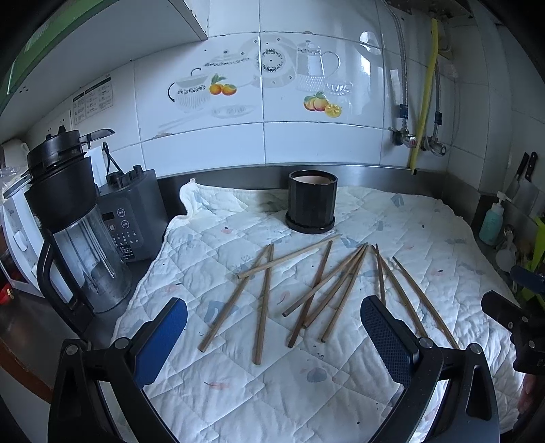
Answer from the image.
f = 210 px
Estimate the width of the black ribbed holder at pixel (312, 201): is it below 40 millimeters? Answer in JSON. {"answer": false}
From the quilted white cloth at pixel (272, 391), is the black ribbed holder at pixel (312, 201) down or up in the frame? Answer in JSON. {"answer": "up"}
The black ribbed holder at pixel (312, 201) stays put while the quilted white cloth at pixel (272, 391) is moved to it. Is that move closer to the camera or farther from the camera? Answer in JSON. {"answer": "farther"}
